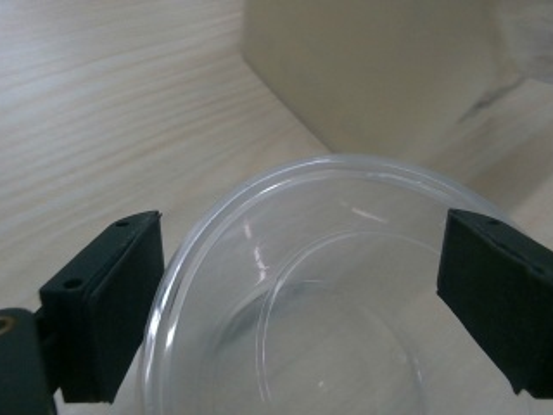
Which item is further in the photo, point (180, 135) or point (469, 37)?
point (180, 135)

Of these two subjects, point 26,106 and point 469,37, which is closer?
point 469,37

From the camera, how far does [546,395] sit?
6.8 cm

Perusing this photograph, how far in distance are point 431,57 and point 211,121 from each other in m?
0.115

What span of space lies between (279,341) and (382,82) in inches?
4.67

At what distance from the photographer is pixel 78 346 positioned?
64 mm

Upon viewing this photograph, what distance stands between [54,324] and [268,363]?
0.100 metres

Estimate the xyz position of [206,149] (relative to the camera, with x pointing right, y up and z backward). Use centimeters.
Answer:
(-3.7, 3.0, -19.6)

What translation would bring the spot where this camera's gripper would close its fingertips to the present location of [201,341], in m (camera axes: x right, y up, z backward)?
(-0.036, -0.041, -0.023)

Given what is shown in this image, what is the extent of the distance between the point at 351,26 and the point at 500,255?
121 millimetres

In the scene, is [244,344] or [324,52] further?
[324,52]

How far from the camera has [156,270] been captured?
0.307 feet

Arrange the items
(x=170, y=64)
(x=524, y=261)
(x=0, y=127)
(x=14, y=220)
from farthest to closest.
(x=170, y=64) → (x=0, y=127) → (x=14, y=220) → (x=524, y=261)

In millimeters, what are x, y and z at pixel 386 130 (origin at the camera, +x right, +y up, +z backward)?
(52, 37, -179)

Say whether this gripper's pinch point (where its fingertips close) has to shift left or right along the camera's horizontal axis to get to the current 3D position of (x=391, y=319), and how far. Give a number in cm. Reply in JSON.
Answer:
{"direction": "right", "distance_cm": 4.2}

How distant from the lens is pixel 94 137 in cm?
18.6

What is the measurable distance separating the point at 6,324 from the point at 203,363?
8.1cm

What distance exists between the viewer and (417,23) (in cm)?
13.8

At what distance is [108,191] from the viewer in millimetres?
172

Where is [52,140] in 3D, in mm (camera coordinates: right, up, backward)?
(-109, 32, -181)

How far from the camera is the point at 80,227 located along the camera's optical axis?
0.528 ft

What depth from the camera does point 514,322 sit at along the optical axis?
0.073 m

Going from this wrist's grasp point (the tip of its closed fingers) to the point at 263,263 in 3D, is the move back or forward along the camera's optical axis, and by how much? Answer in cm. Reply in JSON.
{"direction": "forward", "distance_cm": 5.3}

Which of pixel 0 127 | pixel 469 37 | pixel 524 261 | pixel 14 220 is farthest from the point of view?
pixel 0 127

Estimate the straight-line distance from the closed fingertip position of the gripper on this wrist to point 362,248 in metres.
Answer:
0.077

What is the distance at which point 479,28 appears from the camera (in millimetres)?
127

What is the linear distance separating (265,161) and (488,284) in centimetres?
13.6
